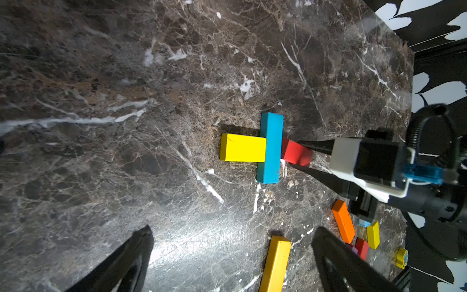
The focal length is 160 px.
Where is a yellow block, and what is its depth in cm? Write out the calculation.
Location: (242, 148)
Edges: (242, 161), (244, 135)
Size in pixels = √((244 - 242)² + (161 - 135)²) = 26 px
Actual size ≈ 3.0 cm
Distance from the camera = focal length · actual size / size in pixels = 160 · 3.0 / 26 = 18.5 cm
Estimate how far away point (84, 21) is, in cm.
13.4
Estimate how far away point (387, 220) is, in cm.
48.3
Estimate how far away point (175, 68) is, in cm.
17.1
